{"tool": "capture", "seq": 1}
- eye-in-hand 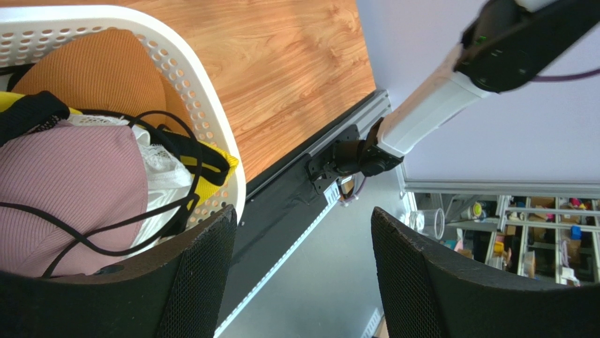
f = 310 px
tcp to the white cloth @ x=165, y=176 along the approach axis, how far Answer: 86 millimeters
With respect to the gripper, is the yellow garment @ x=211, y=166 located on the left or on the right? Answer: Left
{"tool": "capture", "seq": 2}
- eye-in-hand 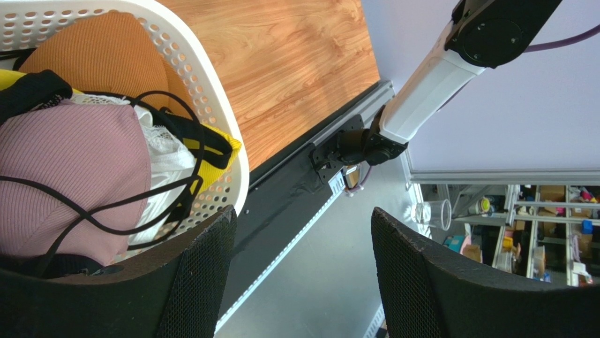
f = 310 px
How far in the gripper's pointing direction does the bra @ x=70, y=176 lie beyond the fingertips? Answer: 42 millimeters
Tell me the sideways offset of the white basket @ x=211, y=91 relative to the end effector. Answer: Left by 98 millimeters
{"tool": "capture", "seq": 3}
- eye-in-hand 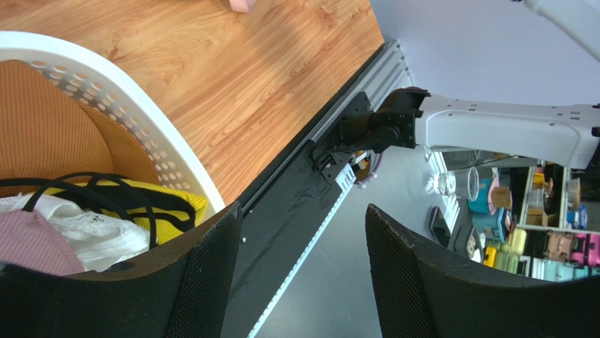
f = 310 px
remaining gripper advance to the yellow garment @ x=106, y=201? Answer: 34 millimeters
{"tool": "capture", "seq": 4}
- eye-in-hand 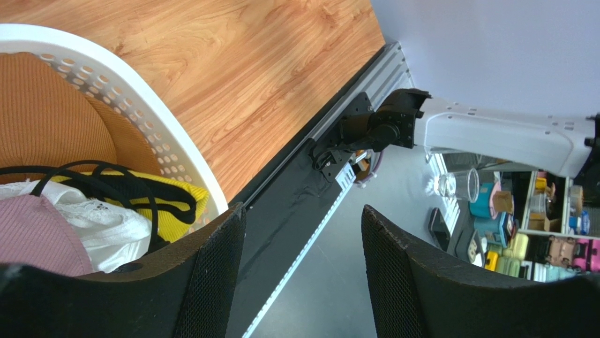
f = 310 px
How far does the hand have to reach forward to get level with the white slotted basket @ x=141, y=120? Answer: 116 millimeters
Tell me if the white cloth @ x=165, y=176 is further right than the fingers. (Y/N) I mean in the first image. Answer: N
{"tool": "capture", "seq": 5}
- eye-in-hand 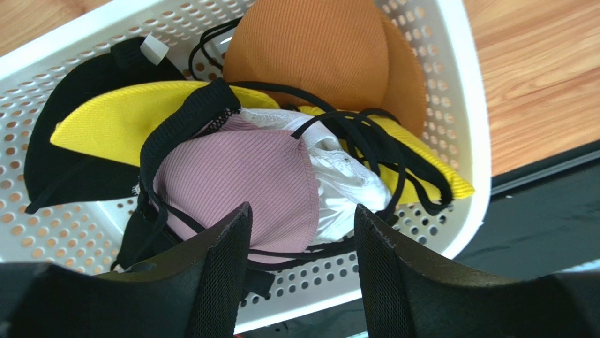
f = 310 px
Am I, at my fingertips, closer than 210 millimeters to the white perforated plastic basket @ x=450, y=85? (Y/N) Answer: Y
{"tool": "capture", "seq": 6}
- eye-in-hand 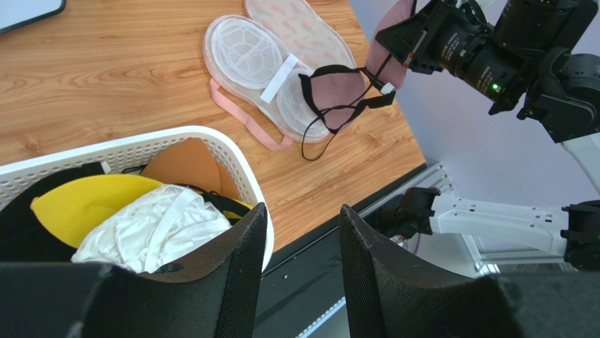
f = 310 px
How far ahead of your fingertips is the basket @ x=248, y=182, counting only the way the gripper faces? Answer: 204 millimeters
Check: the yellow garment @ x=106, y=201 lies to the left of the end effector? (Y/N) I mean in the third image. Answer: Y
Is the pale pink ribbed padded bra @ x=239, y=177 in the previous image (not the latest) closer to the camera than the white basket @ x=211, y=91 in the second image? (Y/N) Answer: Y
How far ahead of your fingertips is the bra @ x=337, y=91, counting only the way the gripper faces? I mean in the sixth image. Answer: 373 millimeters
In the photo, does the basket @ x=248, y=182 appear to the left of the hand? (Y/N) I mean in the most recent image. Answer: Y
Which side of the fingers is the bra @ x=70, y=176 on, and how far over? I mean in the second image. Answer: Left by 153 millimeters
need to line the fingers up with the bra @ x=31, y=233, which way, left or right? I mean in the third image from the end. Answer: Left
